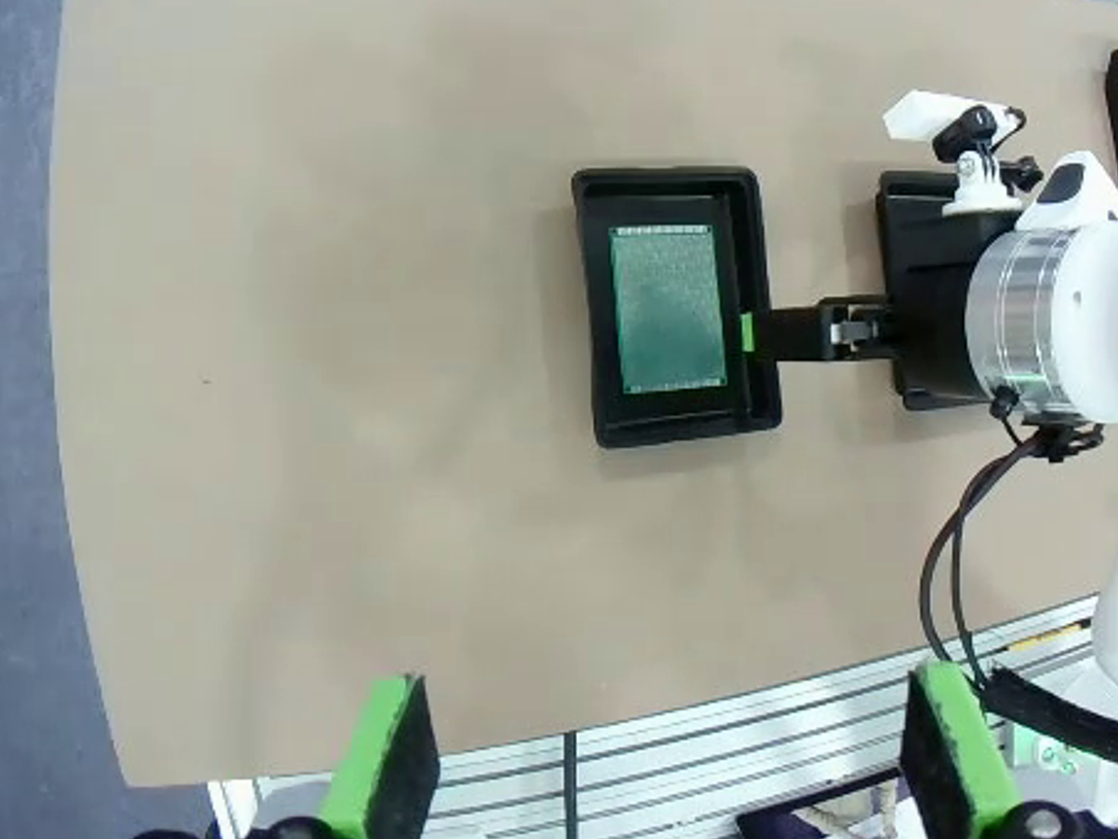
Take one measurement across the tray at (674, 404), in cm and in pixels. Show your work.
Physical span ≈ 12.9 cm
Edges: (589, 309), (769, 294)
Span in the image = √((769 − 589)² + (309 − 294)²) = 181 px
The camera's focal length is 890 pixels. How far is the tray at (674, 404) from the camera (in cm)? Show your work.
Depth = focal length × physical span / span in the image = 890 × 12.9 / 181 = 63.4 cm
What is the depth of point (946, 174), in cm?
68.7
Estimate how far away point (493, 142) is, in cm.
59.6
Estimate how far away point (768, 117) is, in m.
0.665
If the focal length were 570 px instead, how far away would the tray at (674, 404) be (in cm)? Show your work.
Depth = focal length × physical span / span in the image = 570 × 12.9 / 181 = 40.6 cm
